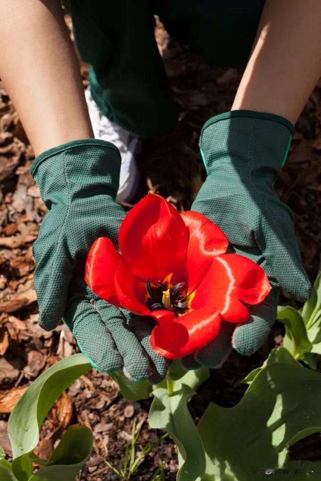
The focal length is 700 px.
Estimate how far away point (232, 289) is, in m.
0.538
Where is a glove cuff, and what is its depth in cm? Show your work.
Position in the image: (246, 139)
Endpoints: (200, 139), (291, 138)
Span in the image = √((291 − 200)² + (139 − 138)²) = 91 px
True span ≈ 8.2 cm
Distance = focal length × true span / span in the image = 700 × 8.2 / 91 = 63.1 cm
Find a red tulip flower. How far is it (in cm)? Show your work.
Position in the image: (174, 276)
Endpoints: (98, 238), (248, 312)
Span in the image = √((248 − 98)² + (312 − 238)²) = 167 px
True span ≈ 13.3 cm
Distance = focal length × true span / span in the image = 700 × 13.3 / 167 = 55.7 cm
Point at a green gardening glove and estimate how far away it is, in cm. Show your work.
Position in the image: (250, 218)
Endpoints: (244, 110), (252, 352)
Span in the image = √((252 − 244)² + (352 − 110)²) = 242 px
True span ≈ 20.8 cm
Distance = focal length × true span / span in the image = 700 × 20.8 / 242 = 60.2 cm
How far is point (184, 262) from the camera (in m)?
0.588
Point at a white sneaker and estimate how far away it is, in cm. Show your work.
Position in the image: (122, 145)
Endpoints: (88, 87), (136, 192)
Span in the image = √((136 − 88)² + (192 − 87)²) = 115 px
True span ≈ 13.9 cm
Distance = focal length × true span / span in the image = 700 × 13.9 / 115 = 84.6 cm
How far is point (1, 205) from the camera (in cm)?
85.0
